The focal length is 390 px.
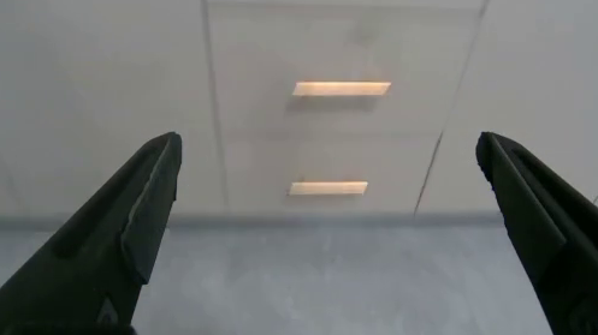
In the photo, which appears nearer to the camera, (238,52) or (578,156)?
(238,52)

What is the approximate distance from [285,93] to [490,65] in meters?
0.351

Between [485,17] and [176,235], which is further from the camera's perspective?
[176,235]

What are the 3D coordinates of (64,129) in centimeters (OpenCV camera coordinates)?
(-41.5, -6.9, 69.6)

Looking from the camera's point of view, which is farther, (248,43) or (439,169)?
(439,169)

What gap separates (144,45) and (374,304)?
0.643 metres

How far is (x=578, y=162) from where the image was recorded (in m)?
0.850

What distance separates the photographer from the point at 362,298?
2.694 feet

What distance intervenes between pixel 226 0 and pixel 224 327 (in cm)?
59.0

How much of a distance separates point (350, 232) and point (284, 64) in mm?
470

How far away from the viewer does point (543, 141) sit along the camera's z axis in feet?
2.599

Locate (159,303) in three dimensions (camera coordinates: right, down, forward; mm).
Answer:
(-280, 272, 803)

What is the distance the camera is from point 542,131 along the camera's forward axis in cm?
77.2

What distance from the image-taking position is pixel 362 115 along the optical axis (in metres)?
0.715

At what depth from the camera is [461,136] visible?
2.509 ft

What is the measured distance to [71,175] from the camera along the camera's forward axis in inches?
30.62

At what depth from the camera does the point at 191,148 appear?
0.743 meters

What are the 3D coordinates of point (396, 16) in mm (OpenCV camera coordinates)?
(148, -231, 588)

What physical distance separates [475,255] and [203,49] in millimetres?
740

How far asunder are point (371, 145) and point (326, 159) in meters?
0.091

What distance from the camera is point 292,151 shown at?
0.765 meters
